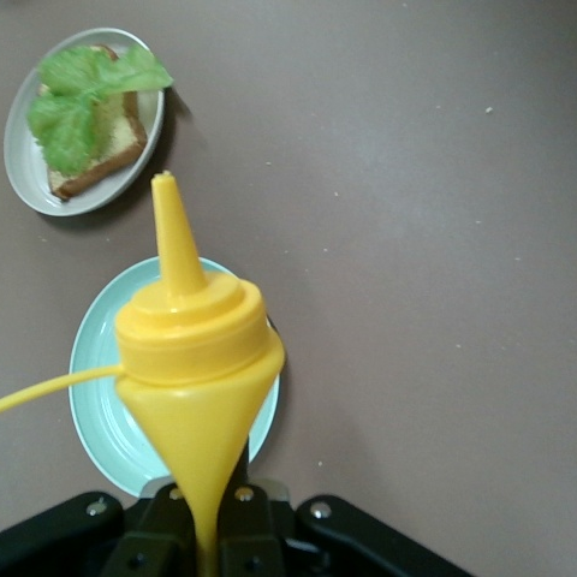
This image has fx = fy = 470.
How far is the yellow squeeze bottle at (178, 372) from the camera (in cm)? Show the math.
Real span: about 3.6 cm
Edge pixels: (121, 357), (266, 396)
Span in the image = sqrt((266 - 121)^2 + (396 - 357)^2) = 150 px
Depth = focal length * real span / span in the image = 470 * 3.6 / 150 = 11.3 cm
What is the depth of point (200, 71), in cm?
44.8
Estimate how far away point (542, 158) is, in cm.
32.0
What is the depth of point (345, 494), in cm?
33.3
